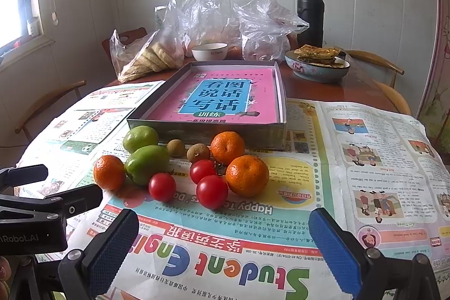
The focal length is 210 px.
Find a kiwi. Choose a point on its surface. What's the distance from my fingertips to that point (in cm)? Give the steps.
Where the fingertips would meet: pixel (226, 207), depth ≈ 12.9 cm
Kiwi: pixel (198, 151), depth ≈ 23.5 cm
Ahead = object depth − fingertip depth = 23.5 − 12.9 = 10.6 cm
Right of the fingertips ≈ -3.2 cm
Down from the fingertips ≈ -3.6 cm
Straight-line distance = √(ahead² + right² + down²) = √(10.6² + (-3.2)² + (-3.6)²) = 11.6 cm
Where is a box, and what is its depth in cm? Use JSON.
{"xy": [207, 99], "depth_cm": 37.3}
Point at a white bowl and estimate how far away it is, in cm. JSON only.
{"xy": [213, 51], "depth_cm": 54.2}
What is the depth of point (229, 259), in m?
0.15
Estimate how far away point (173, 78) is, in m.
0.42
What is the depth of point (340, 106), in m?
0.34
